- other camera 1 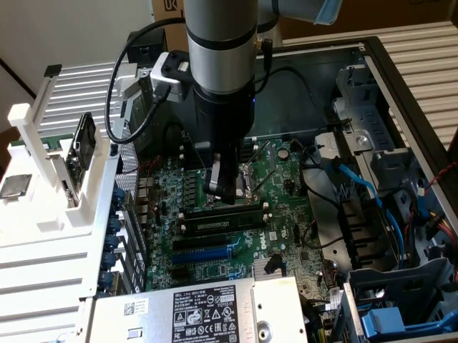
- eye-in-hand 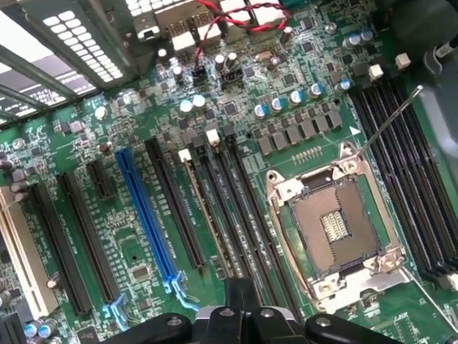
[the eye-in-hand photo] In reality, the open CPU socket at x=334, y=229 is 3.1 in wide.
